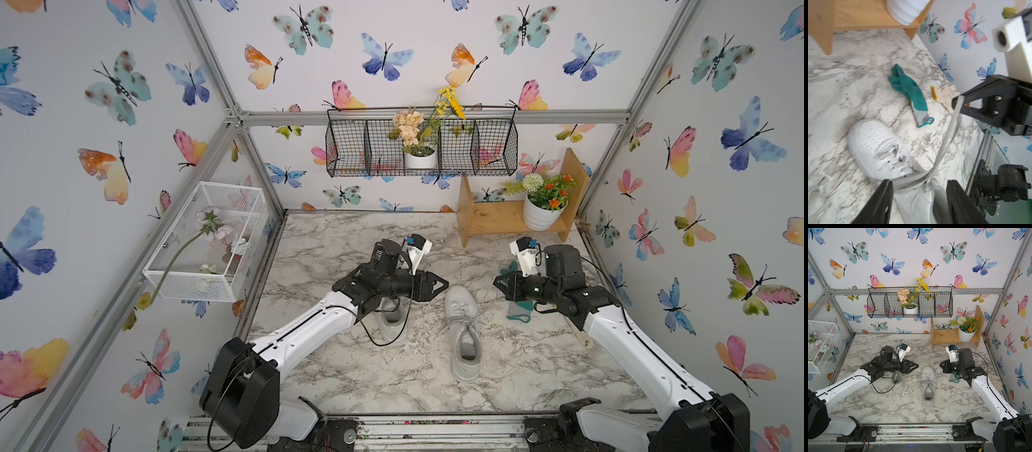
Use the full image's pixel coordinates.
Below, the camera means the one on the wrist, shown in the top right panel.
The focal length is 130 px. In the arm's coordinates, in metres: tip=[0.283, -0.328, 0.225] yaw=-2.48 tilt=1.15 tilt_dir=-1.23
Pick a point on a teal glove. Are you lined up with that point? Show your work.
Teal glove: pixel (909, 90)
Where the gripper would land if lowered straight down: (854, 195)
Error right in the image ≈ 0.079 m
Error up in the image ≈ 0.255 m
Image right, in the arm's axes = (cos(yaw), sin(yaw)) = (cos(-2.48), sin(-2.48)) = (-0.789, -0.614)
Image up, in the arm's axes = (-sin(yaw), cos(yaw)) = (0.614, -0.789)
Move = error right × image right + error up × image up = 0.079 × (-0.789, -0.614) + 0.255 × (0.614, -0.789) = (0.094, -0.250) m
Goal = tip + move = (0.283, -0.328) + (0.094, -0.250) = (0.377, -0.578) m
Length of the move = √(0.094² + (-0.250)²) = 0.267 m
Lined up (within 0.02 m)? 0.267 ≥ 0.02, so no
